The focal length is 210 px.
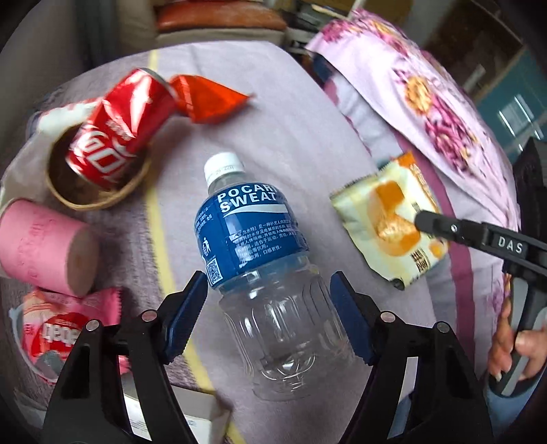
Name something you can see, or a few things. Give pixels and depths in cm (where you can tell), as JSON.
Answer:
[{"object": "pink roll", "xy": [44, 246]}, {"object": "red-orange wrapper", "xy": [208, 95], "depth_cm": 17.9}, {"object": "crushed red can", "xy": [113, 136], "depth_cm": 11.0}, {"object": "clear Pocari Sweat bottle", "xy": [253, 246]}, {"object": "flowered quilt", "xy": [410, 85], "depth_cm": 35.2}, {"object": "lilac bed cover", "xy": [301, 143], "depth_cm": 21.7}]

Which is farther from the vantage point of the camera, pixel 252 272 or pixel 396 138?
pixel 396 138

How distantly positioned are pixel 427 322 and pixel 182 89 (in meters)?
0.375

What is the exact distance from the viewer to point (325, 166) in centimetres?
21.3

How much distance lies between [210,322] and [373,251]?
0.482 ft

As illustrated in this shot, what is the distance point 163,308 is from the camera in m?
0.079

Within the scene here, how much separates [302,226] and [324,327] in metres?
0.096

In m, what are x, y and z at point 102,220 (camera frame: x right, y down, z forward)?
(-0.142, -0.002, 0.139)

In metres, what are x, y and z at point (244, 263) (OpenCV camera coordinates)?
(-0.011, 0.020, 0.100)

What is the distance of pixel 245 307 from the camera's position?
10.2 centimetres

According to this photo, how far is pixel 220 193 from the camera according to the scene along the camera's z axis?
0.375ft

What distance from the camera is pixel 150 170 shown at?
165mm

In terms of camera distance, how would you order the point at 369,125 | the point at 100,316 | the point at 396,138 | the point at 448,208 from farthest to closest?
the point at 369,125 > the point at 396,138 > the point at 448,208 > the point at 100,316

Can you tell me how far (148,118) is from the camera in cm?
12.3

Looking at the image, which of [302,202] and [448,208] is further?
[448,208]

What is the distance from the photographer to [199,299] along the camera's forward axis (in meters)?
0.098

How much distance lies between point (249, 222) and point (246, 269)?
0.94 inches

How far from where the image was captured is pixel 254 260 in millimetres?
100
